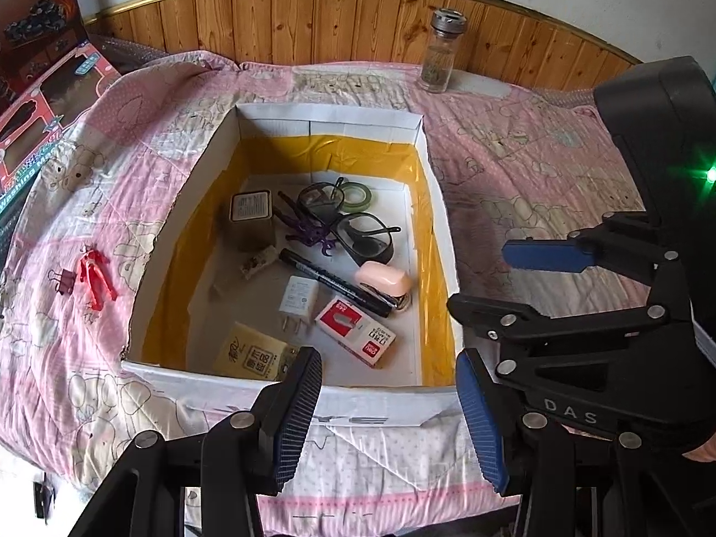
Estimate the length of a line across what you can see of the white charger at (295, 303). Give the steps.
Actual size ≈ 3.4 cm
Endpoints: (281, 300), (314, 309)
Size in pixels = √((314 − 281)² + (309 − 300)²) = 34 px
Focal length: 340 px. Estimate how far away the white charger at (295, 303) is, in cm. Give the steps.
Depth = focal length × actual size / size in pixels = 340 × 3.4 / 34 = 34.0 cm
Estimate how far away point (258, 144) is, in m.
0.383
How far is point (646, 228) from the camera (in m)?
0.134
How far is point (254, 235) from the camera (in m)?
0.349
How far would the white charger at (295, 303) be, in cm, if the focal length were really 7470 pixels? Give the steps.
Depth = focal length × actual size / size in pixels = 7470 × 3.4 / 34 = 747.0 cm
